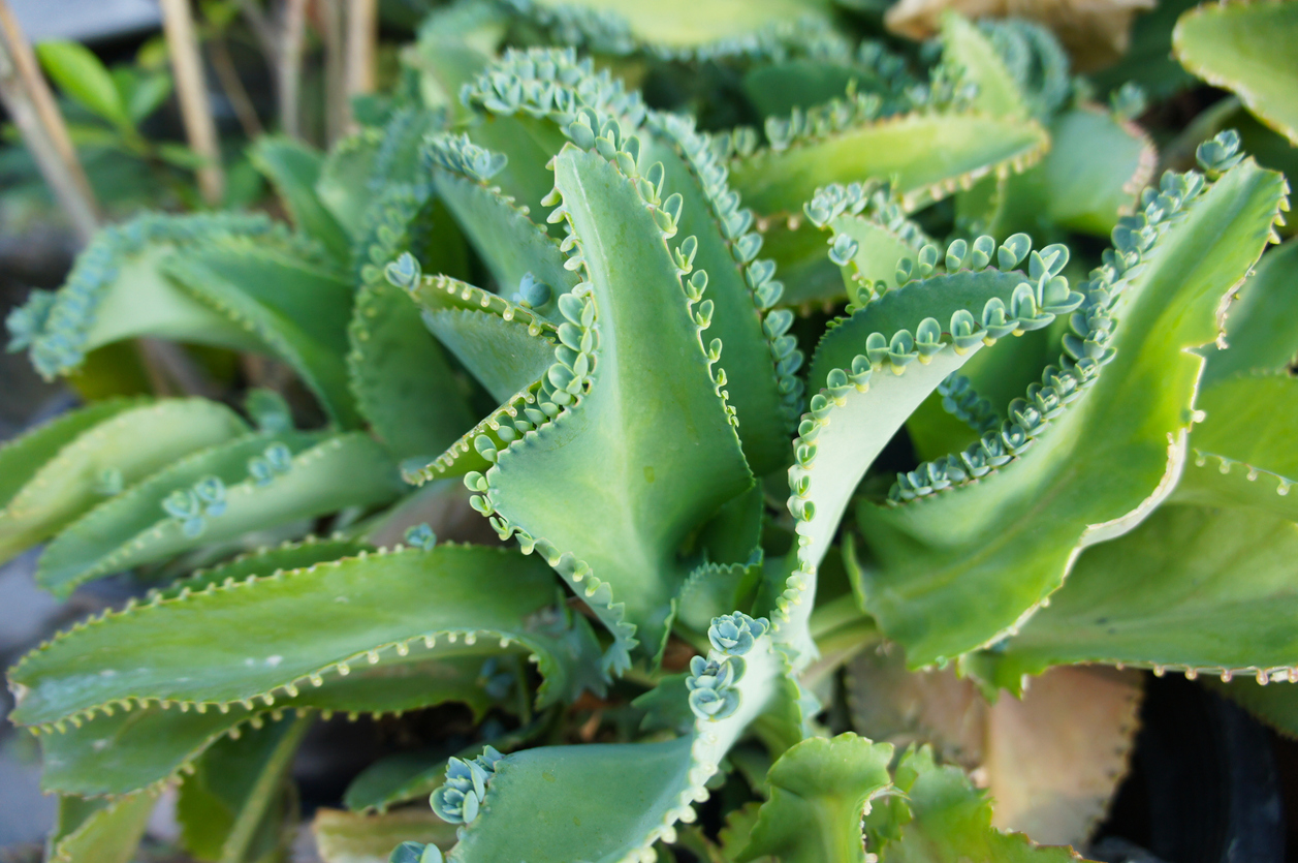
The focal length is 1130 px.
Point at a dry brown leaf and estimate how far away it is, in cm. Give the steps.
Position in the image: (1011, 736)
Opposite edges: (848, 689), (1126, 770)
Apparent size = √((1126 − 848)² + (770 − 689)²) = 290 px
Actual size ≈ 7.8 cm
Depth = focal length × actual size / apparent size = 1130 × 7.8 / 290 = 30.4 cm
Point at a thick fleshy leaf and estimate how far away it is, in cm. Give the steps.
Position in the image: (302, 635)
Opposite edges: (10, 676), (550, 598)
Apparent size = √((550 − 10)² + (676 − 598)²) = 546 px
Actual size ≈ 12.5 cm
Depth = focal length × actual size / apparent size = 1130 × 12.5 / 546 = 25.9 cm
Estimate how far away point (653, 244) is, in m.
0.224
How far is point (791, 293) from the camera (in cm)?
29.2
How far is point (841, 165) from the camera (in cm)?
29.1
